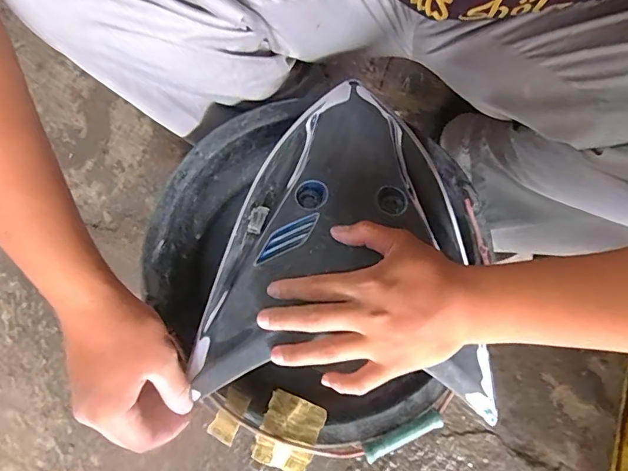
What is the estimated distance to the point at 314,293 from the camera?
35.4 cm

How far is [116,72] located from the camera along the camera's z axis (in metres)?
0.376

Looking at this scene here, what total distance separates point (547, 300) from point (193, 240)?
35.3 cm

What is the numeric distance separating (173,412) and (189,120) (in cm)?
27.2

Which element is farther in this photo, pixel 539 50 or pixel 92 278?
pixel 539 50

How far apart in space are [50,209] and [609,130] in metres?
0.399

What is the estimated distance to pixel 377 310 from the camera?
0.339m

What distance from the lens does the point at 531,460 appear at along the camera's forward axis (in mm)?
629

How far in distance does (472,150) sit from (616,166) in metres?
0.255

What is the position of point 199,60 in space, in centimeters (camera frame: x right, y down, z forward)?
(-9.3, -14.1, 36.4)

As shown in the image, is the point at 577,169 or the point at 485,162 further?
the point at 485,162

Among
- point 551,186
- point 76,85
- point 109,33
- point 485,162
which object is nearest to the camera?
point 109,33

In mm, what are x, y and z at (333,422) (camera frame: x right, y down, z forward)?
(17, 165, 397)

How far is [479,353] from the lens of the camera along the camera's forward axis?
402 millimetres

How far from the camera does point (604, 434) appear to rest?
0.679 meters

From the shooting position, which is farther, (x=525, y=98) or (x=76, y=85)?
(x=76, y=85)

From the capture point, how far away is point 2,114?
0.289m

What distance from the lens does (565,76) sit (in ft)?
1.204

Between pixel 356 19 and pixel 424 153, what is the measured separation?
0.499 ft

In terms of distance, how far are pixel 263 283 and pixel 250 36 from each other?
209 mm

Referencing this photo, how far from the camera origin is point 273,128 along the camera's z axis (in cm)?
46.9

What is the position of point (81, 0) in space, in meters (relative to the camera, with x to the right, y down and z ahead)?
(-0.148, -0.150, 0.288)

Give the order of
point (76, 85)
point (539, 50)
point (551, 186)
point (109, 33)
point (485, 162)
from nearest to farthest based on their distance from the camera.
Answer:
point (109, 33), point (539, 50), point (551, 186), point (485, 162), point (76, 85)
